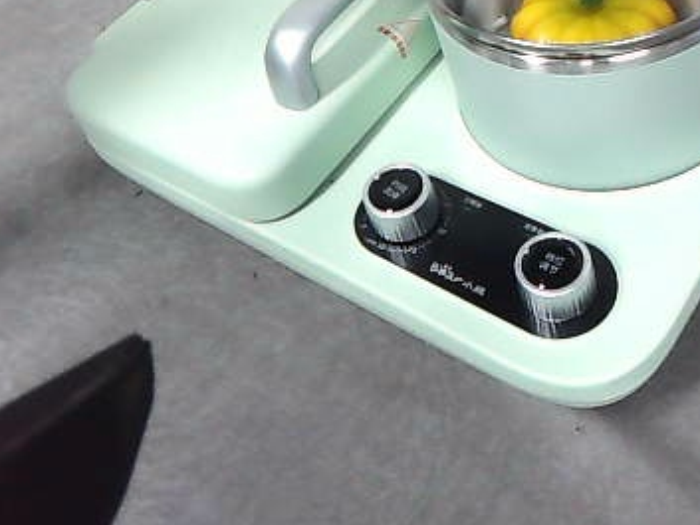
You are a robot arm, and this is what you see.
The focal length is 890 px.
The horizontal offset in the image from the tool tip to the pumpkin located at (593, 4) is 6.3 centimetres right.
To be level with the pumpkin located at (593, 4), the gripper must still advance 31.5 centimetres.
